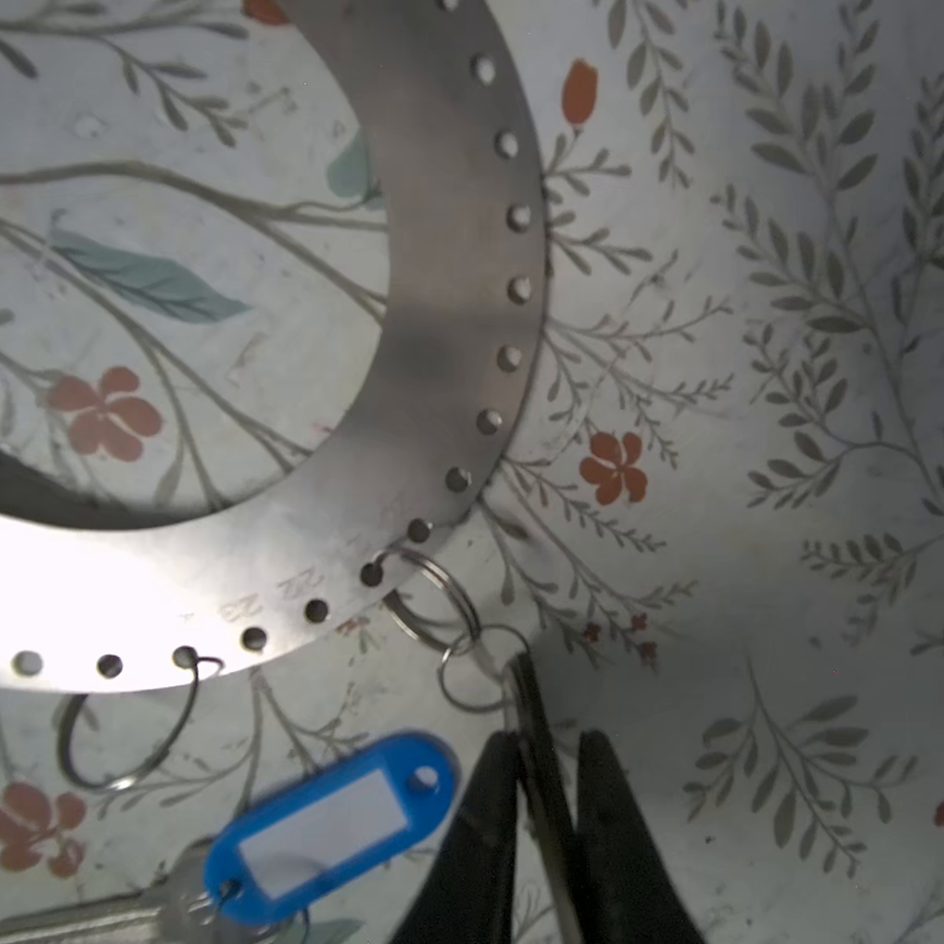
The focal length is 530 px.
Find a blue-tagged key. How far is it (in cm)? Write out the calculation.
Location: (304, 843)
Opposite edges: (304, 782), (359, 875)
Size in pixels = √((359 − 304)² + (875 − 782)²) = 108 px
Physical size ≈ 2.2 cm
Depth = focal length × physical size / size in pixels = 530 × 2.2 / 108 = 10.8 cm
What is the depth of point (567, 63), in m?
0.093
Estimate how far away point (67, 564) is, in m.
0.091
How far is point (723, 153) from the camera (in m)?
0.100
